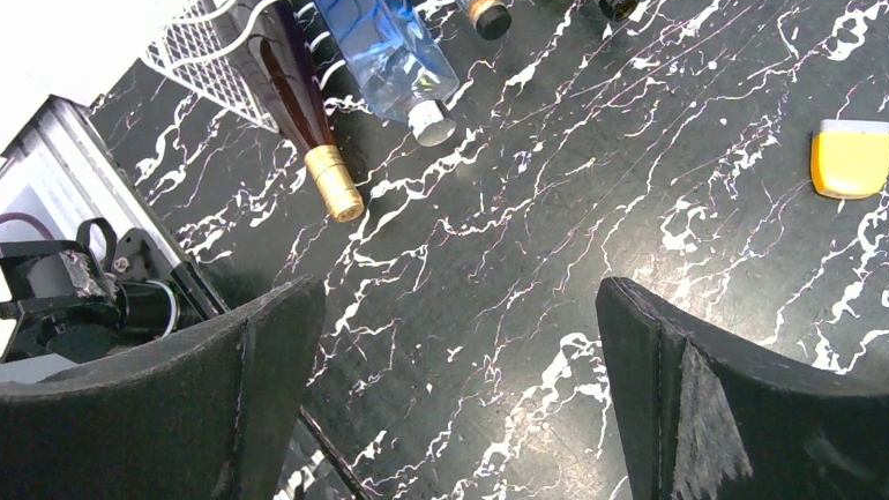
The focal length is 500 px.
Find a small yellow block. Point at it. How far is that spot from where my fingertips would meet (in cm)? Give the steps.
Where the fingertips would meet: pixel (461, 287), depth ≈ 14.9 cm
Small yellow block: pixel (850, 159), depth ≈ 34.3 cm
Forward = object depth - fingertip depth = 34.3 - 14.9 = 19.4 cm
Right of the fingertips ≈ 25.9 cm
Down from the fingertips ≈ -6.5 cm
Distance = √(forward² + right² + down²) = √(19.4² + 25.9² + (-6.5)²) = 33.0 cm
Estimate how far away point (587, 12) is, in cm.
43.8
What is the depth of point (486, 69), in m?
0.453
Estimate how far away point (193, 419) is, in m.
0.081
